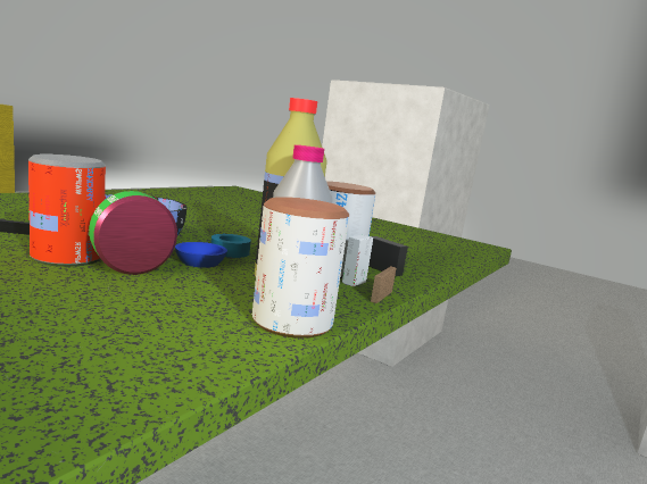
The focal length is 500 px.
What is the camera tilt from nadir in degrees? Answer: 77
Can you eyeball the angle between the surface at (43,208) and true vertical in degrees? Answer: 0
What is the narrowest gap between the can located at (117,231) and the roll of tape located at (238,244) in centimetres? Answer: 8.6
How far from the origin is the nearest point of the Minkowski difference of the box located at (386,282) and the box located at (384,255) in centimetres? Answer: 7.0
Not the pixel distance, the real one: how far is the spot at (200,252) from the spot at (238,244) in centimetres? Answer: 4.9
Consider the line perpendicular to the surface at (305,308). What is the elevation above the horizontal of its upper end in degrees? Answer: 0
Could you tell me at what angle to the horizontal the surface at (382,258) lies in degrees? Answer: 90
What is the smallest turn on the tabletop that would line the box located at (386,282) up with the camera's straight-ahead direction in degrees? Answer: 23
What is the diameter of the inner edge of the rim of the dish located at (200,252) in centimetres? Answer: 5.2
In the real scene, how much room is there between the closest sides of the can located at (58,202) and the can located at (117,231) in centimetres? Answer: 0.6
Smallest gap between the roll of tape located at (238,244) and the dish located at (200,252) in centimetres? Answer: 1.2
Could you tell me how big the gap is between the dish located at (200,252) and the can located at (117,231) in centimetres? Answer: 1.8
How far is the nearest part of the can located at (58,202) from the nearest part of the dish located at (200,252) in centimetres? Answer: 7.8
